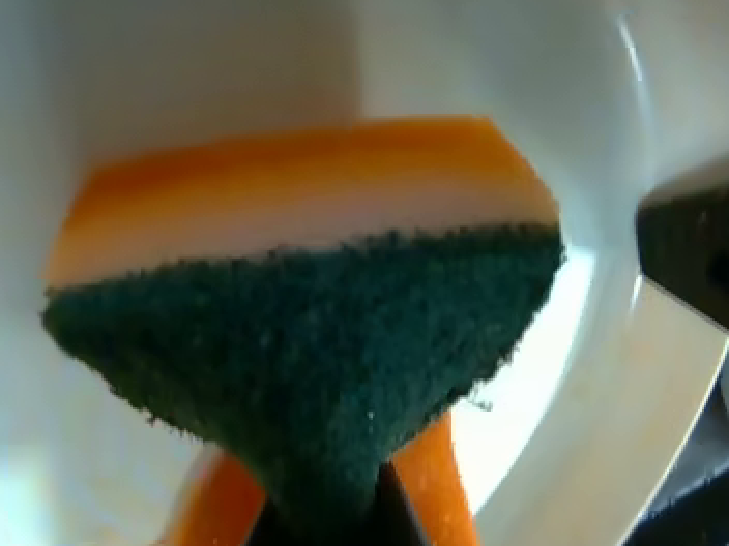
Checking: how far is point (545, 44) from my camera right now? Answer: 4.6in
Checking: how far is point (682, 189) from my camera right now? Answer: 5.7in
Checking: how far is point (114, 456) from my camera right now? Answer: 4.3in
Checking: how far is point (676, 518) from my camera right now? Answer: 8.6in
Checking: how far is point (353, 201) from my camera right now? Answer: 2.9in
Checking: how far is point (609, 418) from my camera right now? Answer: 6.7in
